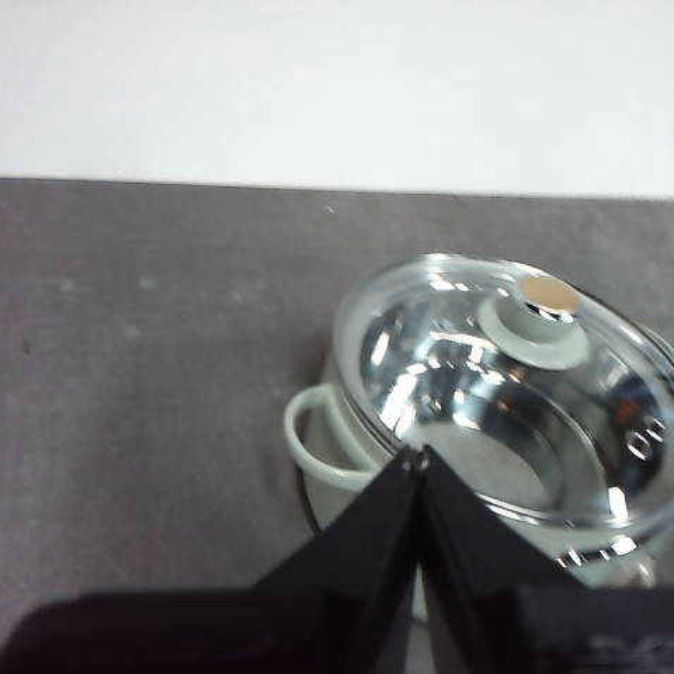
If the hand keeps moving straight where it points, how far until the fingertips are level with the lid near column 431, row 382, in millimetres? About 334 mm
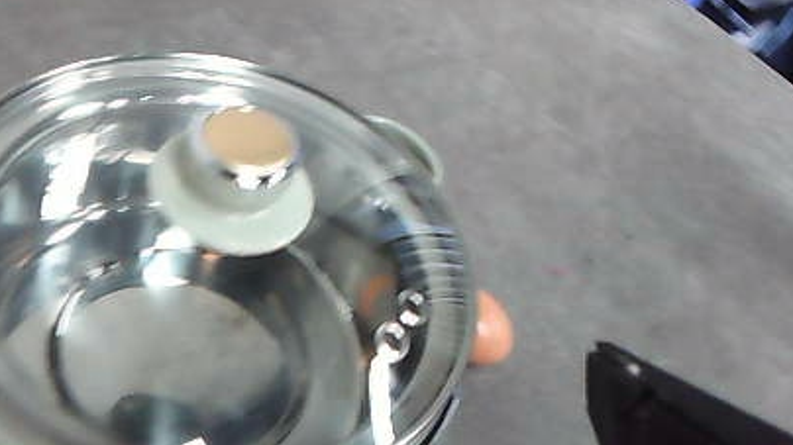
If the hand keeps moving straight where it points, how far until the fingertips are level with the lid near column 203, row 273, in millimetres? About 351 mm
